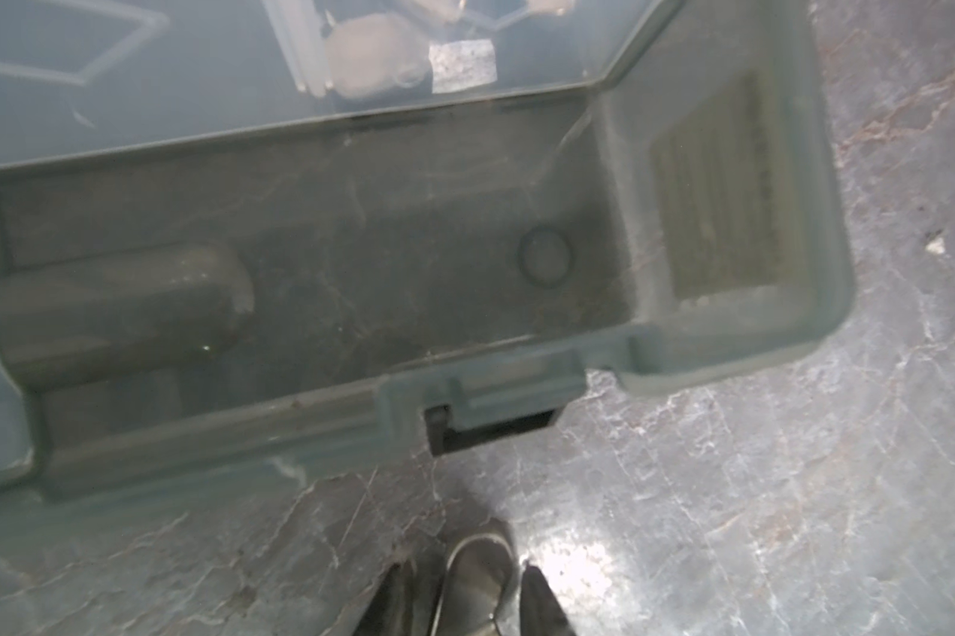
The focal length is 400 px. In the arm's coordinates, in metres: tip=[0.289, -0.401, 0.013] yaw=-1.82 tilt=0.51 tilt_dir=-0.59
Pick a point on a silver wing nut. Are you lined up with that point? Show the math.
Silver wing nut: at (473, 598)
Spot straight below the gripper: (458, 581)
Error right in the picture ≈ 0.002 m
Error up in the picture ≈ 0.000 m
Picture right, in the arm's axes = (cos(yaw), sin(yaw)) = (cos(-1.82), sin(-1.82)) = (-0.247, -0.969)
Picture up, in the arm's axes = (-sin(yaw), cos(yaw)) = (0.969, -0.247)
Move = error right × picture right + error up × picture up = 0.002 × (-0.247, -0.969) + 0.000 × (0.969, -0.247) = (0.000, -0.002) m
Target = tip + move = (0.289, -0.401) + (0.000, -0.002) = (0.289, -0.403) m
Length of the move = √(0.000² + (-0.002)²) = 0.002 m
Lined up (within 0.02 m)? 0.002 < 0.02, so yes
